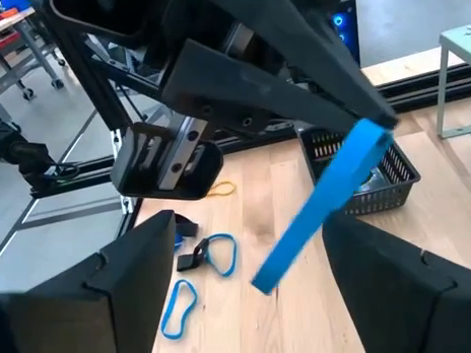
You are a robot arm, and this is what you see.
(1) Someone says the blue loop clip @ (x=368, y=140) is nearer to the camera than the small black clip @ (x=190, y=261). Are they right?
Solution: yes
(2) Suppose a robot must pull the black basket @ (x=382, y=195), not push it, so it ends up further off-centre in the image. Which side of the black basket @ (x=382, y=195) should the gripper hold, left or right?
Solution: right
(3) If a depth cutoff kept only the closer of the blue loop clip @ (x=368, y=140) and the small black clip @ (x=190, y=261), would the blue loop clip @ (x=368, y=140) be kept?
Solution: yes
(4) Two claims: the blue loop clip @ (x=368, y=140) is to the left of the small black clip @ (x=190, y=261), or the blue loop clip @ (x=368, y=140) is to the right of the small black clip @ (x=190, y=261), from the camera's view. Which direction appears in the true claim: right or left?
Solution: right
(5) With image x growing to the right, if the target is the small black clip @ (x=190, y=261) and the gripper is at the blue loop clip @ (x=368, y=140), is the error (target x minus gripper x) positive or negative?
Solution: negative
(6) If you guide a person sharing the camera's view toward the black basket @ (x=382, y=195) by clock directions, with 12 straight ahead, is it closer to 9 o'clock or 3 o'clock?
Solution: 3 o'clock
